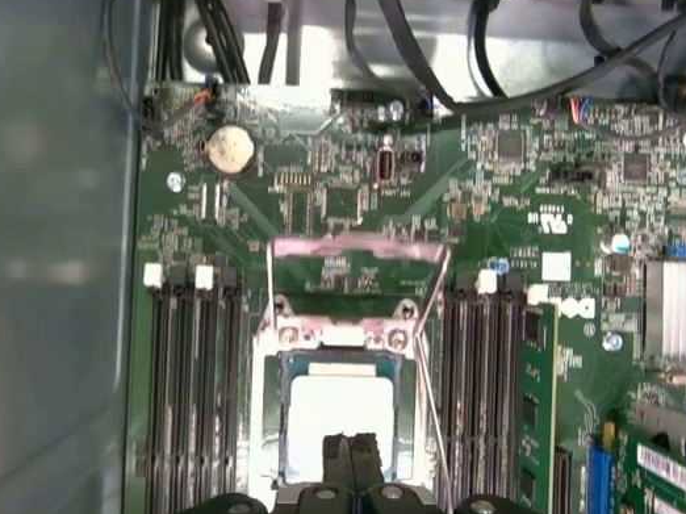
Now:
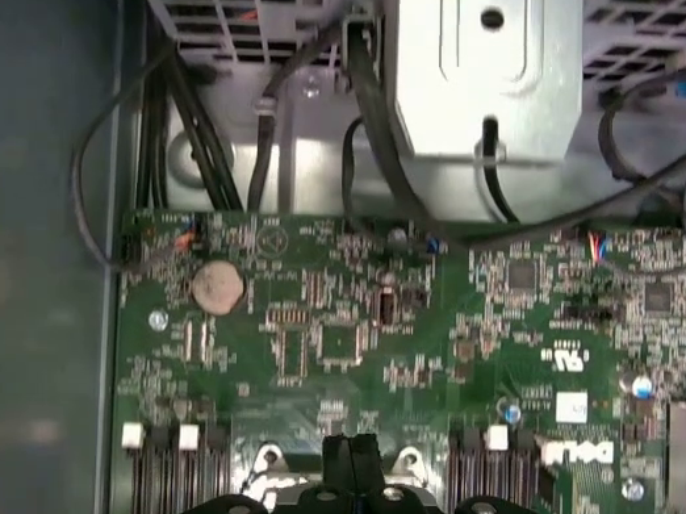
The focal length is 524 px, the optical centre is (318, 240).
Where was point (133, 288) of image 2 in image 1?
[153, 152]
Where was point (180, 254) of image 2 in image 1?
[197, 119]
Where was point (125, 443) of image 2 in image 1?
[146, 284]
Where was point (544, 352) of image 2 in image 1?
[531, 216]
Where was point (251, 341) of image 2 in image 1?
[261, 201]
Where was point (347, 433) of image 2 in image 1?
[349, 286]
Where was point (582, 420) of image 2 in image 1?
[566, 278]
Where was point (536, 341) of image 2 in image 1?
[524, 205]
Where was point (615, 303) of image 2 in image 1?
[596, 171]
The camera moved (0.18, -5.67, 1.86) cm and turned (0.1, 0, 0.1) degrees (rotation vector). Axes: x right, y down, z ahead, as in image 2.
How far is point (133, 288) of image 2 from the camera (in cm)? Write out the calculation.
Same point in image 1: (153, 152)
Lens distortion: small
Corrected for the turn = (153, 152) rotated by (-0.1, 0, -0.1) degrees = (153, 153)
Parallax in y = 153 - 288 = -135 px
Pixels from centre = 153 - 240 = -87 px
Depth = (focal length * move down - pixels from centre * move ahead) / parallax = (524 * (-5.67) - (-87) * 1.86) / (-135) = (-2971.08 - (-161.82)) / (-135) = -2809.26 / (-135) = 20.8 cm
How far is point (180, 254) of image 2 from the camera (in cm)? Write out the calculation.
Same point in image 1: (197, 119)
Lens distortion: small
Corrected for the turn = (197, 119) rotated by (-0.1, 0, -0.1) degrees = (197, 120)
Parallax in y = 120 - 254 = -134 px
Pixels from centre = 120 - 240 = -120 px
Depth = (focal length * move down - pixels from centre * move ahead) / parallax = (524 * (-5.67) - (-120) * 1.86) / (-134) = (-2971.08 - (-223.2)) / (-134) = -2747.88 / (-134) = 20.5 cm
